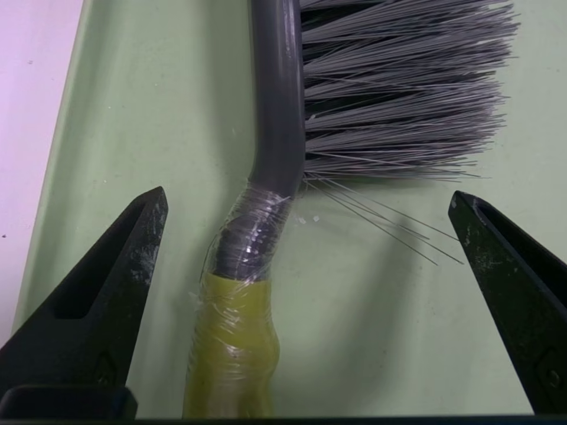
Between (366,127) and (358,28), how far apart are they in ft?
0.091

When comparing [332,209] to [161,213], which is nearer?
[161,213]

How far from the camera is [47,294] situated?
140 millimetres

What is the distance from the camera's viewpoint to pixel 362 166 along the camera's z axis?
12.1cm

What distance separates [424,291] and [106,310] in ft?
0.376

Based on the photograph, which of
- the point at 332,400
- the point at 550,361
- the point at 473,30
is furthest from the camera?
the point at 332,400

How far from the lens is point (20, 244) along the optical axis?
0.142 m

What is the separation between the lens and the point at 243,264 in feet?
0.370

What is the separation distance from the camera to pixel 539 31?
0.496 feet

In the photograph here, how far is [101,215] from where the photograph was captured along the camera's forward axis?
5.62 inches

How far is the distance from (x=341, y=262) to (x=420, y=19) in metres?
0.085

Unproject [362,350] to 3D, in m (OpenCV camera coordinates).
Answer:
(0.030, 0.053, 0.145)

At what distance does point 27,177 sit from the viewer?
0.469 ft

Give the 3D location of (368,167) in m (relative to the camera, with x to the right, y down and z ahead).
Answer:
(0.027, -0.014, 0.122)

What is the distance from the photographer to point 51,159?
0.139 m

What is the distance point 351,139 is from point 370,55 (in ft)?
0.078

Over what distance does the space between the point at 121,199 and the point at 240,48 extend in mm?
74

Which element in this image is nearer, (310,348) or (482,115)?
(482,115)

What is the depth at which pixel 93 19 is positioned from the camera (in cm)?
14.3

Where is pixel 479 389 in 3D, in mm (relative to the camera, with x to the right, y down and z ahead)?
(76, 69, 146)

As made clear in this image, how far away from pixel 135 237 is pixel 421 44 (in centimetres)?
9.4

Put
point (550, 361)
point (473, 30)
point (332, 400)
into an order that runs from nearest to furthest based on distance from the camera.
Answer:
point (550, 361) → point (473, 30) → point (332, 400)

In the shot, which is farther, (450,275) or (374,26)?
(450,275)
